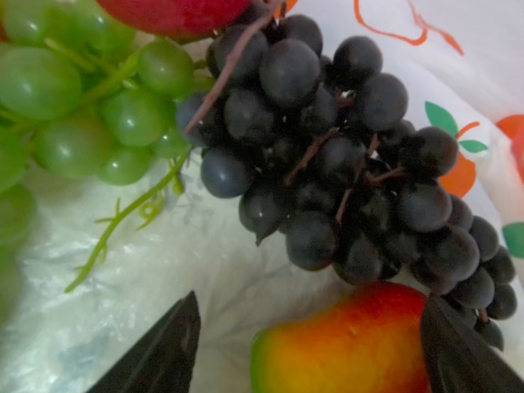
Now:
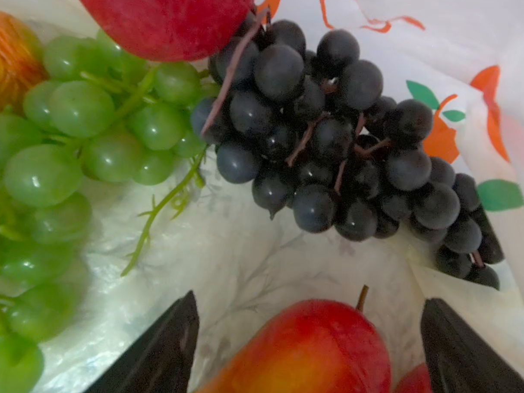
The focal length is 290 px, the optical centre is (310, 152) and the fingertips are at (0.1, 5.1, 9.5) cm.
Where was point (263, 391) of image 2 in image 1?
out of view
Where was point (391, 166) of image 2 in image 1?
[406, 201]
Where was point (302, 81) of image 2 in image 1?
[315, 88]
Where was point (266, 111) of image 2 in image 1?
[268, 116]
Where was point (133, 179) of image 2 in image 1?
[96, 175]
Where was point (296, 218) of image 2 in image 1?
[288, 248]
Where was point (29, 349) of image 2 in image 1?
out of view
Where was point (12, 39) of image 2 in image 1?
out of view
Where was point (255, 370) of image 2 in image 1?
out of view
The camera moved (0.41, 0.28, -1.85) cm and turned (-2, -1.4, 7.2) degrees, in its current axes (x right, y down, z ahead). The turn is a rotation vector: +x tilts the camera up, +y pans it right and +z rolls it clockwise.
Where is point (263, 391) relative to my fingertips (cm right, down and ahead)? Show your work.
Same point in image 1: out of view, so can't triangulate
Depth ≈ 9.2 cm
Right of the camera ≈ -1.5 cm
Down from the camera ≈ 7.1 cm
Offset = (right, down, depth) - fingertips = (-1.5, 7.1, 9.2) - (0.1, 5.1, 9.5) = (-1.6, 2.0, -0.3) cm
Between the fingers? maybe
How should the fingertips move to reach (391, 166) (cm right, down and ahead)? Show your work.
Same point in image 1: (406, 201)
Lens distortion: small
Without the rotation = (406, 201) rotated by (2, 1.4, -7.2) degrees = (418, 178)
Parallax in x = 418 - 391 = 27 px
Pixels from centre = 418 - 310 = 108 px
Depth = (focal length · move right - pixels from centre · move ahead) / parallax = (290 · 0.41 - 108 · (-1.85)) / 27 = (118.9 - (-199.8)) / 27 = 318.7 / 27 = 11.8 cm
Right of the camera = (x - centre x) · depth / focal length = (391 - 310) · 11.8 / 290 = 3.3 cm
Down from the camera = (y - centre y) · depth / focal length = (166 - 152) · 11.8 / 290 = 0.6 cm
Offset = (right, down, depth) - fingertips = (3.3, 0.6, 11.8) - (0.1, 5.1, 9.5) = (3.2, -4.5, 2.3) cm
Between the fingers? no
